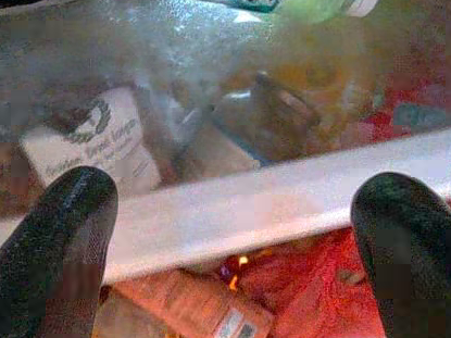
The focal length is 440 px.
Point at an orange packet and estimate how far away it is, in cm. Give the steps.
Location: (229, 326)
Edges: (177, 331), (214, 278)
Size in the image = √((214 - 177)² + (331 - 278)²) = 65 px
Physical size ≈ 4.6 cm
Distance = focal length × physical size / size in the image = 440 × 4.6 / 65 = 31.1 cm
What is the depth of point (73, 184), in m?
0.09
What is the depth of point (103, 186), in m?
0.10
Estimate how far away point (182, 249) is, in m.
0.17
